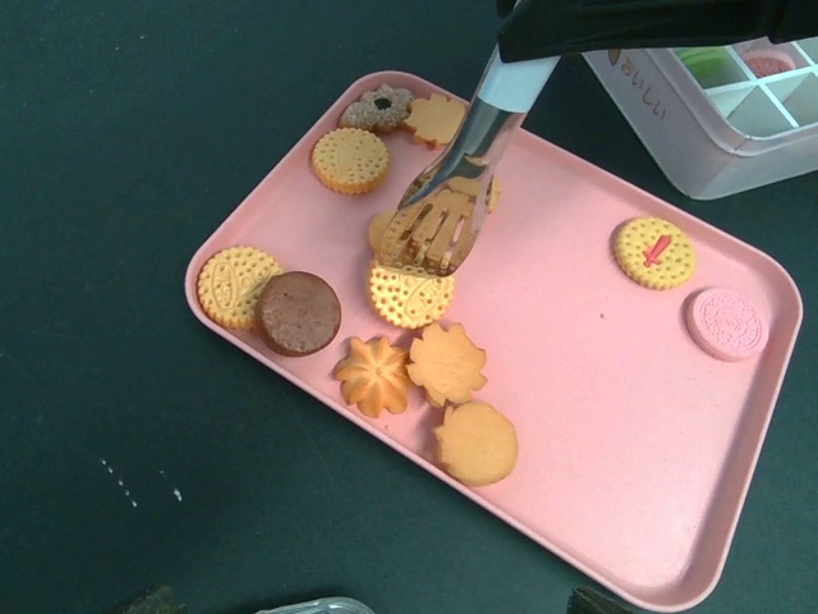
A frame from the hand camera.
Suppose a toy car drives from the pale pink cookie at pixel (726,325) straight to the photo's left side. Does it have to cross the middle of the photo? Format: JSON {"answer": "yes"}
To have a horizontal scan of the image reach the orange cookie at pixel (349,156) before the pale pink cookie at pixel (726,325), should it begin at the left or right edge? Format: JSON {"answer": "left"}
